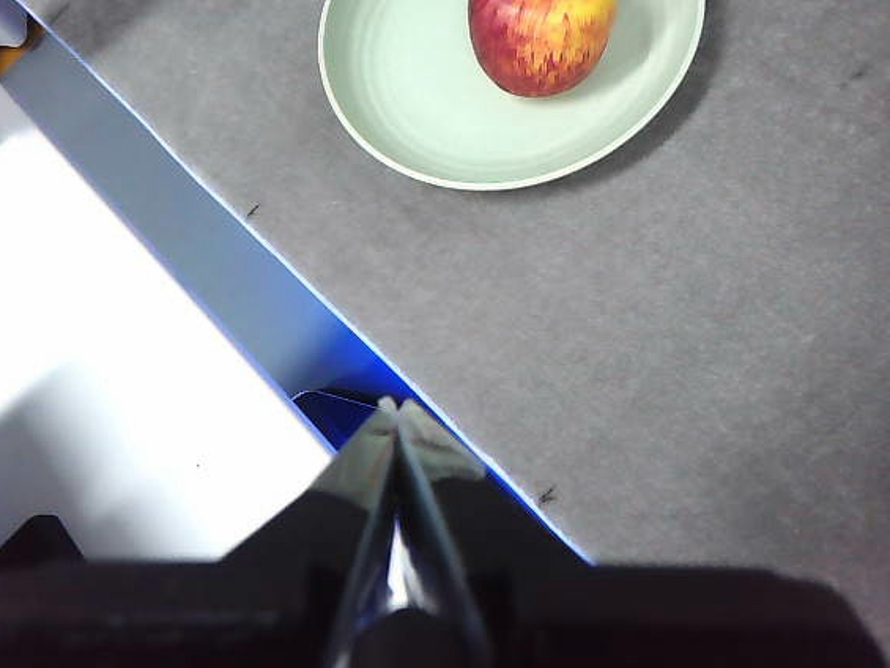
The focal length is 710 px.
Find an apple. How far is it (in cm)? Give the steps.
Location: (542, 7)
Opposite edges: (468, 9), (615, 9)
Size in the image = 615 - 468 = 147 px
True size ~ 6.7 cm
Distance from the camera = focal length * true size / size in the image = 710 * 6.7 / 147 = 32.4 cm
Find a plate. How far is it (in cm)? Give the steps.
Location: (418, 70)
Opposite edges: (318, 51), (695, 51)
Size in the image = 695 - 318 = 377 px
True size ~ 19.3 cm
Distance from the camera = focal length * true size / size in the image = 710 * 19.3 / 377 = 36.3 cm
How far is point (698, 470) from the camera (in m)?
0.310
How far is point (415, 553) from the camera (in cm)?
10.6
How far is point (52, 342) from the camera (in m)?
0.405
